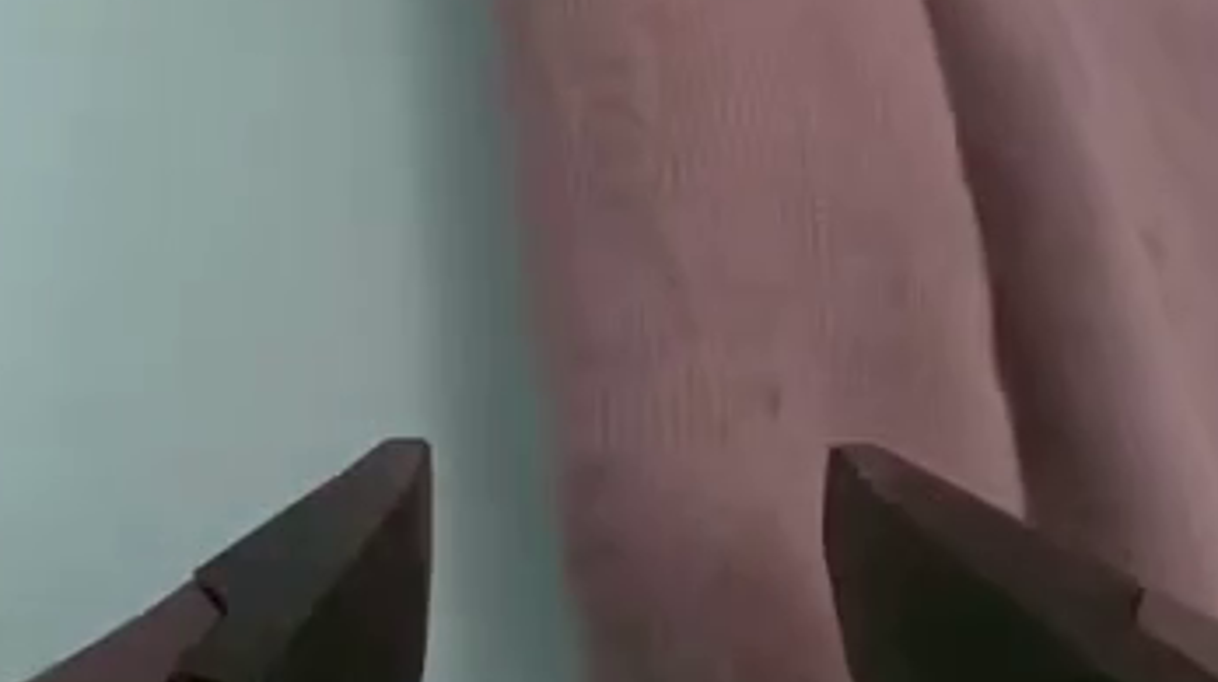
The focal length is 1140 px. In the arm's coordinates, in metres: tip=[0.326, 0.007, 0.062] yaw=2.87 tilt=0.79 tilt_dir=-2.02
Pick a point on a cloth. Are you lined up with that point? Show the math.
Cloth: at (1009, 50)
Going straight down, the gripper lands at: (561, 544)
Error right in the image ≈ 0.064 m
Error up in the image ≈ 0.071 m
Image right, in the arm's axes = (cos(yaw), sin(yaw)) = (cos(2.87), sin(2.87)) = (-0.963, 0.268)
Image up, in the arm's axes = (-sin(yaw), cos(yaw)) = (-0.268, -0.963)
Move = error right * image right + error up * image up = 0.064 * (-0.963, 0.268) + 0.071 * (-0.268, -0.963) = (-0.081, -0.051) m
Target = tip + move = (0.326, 0.007) + (-0.081, -0.051) = (0.245, -0.044) m
Distance to move = sqrt((-0.081)^2 + (-0.051)^2) = 0.096 m
Lined up (within 0.02 m)? 0.096 >= 0.02, so no
